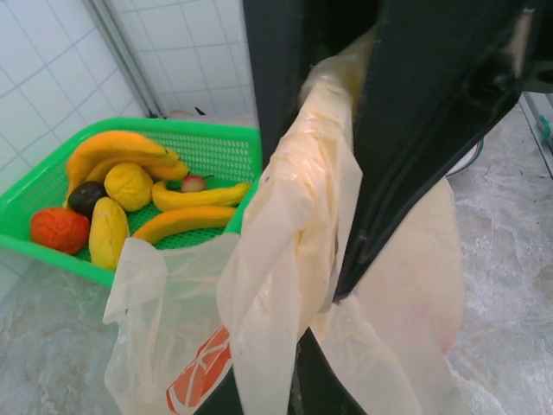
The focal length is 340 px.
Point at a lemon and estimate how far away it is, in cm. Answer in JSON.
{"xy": [130, 185], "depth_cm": 50.4}
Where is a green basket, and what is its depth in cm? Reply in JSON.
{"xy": [220, 147], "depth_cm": 49.8}
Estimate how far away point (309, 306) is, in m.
0.079
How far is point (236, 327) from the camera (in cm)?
6.7
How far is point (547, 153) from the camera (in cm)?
46.1
